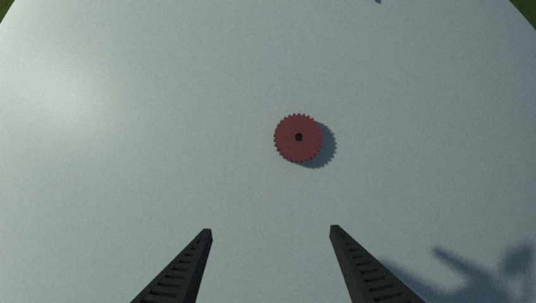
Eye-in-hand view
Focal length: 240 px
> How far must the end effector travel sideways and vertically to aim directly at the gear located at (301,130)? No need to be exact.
About 0.03 meters right and 0.03 meters up.
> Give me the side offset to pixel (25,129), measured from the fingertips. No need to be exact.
Probably 0.36 meters left.
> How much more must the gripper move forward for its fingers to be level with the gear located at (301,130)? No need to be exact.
Still 0.12 meters.
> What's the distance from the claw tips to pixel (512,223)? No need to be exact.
It measures 0.41 meters.
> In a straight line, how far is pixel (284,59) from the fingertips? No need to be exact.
Around 0.19 meters, I'd say.
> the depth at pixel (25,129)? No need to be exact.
I'd estimate 0.23 meters.
